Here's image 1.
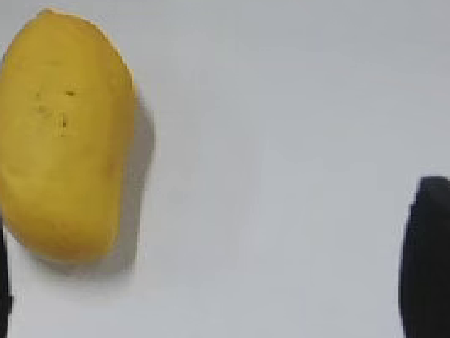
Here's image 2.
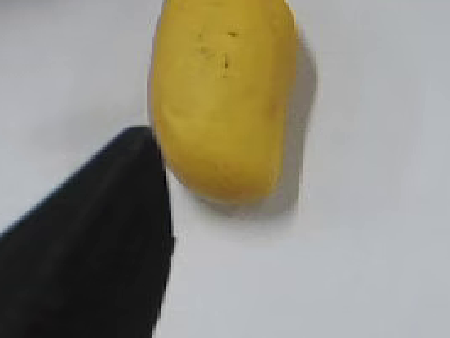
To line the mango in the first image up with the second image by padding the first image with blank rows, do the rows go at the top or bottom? Bottom.
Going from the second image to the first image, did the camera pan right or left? Right.
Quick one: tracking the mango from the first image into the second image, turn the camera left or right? Right.
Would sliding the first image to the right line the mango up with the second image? Yes.
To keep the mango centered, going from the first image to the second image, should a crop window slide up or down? Up.
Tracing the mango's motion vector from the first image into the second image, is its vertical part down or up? Up.
